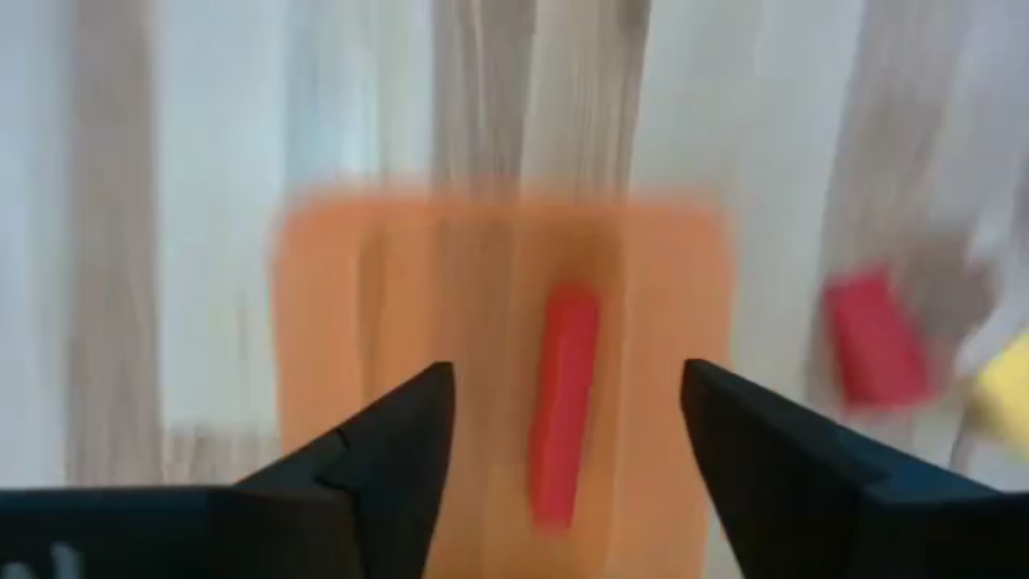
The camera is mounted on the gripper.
Judging by the image, how wide do you think the red bar block at (561, 401) is? A rough figure will do. Reply in plain English.
Side to side, the width of the red bar block at (561, 401) is about 0.02 metres.
Longest side of the red bar block at (561, 401) — how long? A rough figure will do. Reply in plain English.
The length of the red bar block at (561, 401) is about 0.10 metres.
